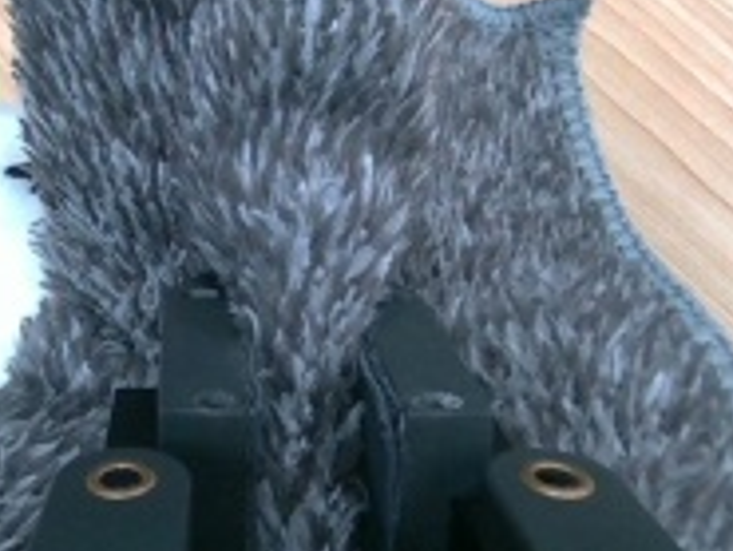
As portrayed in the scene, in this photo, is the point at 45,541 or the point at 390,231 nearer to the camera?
the point at 45,541

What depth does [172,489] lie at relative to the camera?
6.7 centimetres

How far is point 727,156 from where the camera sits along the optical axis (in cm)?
27.6

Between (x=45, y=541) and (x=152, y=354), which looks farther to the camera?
(x=152, y=354)

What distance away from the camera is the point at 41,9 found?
0.092m

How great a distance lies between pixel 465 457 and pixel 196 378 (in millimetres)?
25

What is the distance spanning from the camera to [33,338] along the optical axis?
0.108 m

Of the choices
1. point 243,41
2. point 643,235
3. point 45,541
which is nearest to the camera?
point 45,541

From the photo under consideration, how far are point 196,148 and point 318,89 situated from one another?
0.014 meters

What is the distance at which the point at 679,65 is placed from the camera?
11.30 inches

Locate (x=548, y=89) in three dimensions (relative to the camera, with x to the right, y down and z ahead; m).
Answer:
(0.051, -0.054, 0.263)

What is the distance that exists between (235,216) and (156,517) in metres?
0.035

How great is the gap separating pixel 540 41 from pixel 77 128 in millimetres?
203

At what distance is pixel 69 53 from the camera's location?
93 millimetres

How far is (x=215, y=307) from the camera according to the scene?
9.2cm

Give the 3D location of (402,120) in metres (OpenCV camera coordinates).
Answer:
(0.003, -0.016, 0.093)

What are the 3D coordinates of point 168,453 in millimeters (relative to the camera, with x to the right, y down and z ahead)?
(-17, 16, 74)

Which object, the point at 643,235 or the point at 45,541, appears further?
the point at 643,235

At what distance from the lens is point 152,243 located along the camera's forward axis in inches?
4.01

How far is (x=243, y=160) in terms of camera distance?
8.9 cm

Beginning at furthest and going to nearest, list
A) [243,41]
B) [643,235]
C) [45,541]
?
[643,235]
[243,41]
[45,541]

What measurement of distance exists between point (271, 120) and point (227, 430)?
0.033 m

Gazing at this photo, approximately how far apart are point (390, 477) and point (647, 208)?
0.207 metres
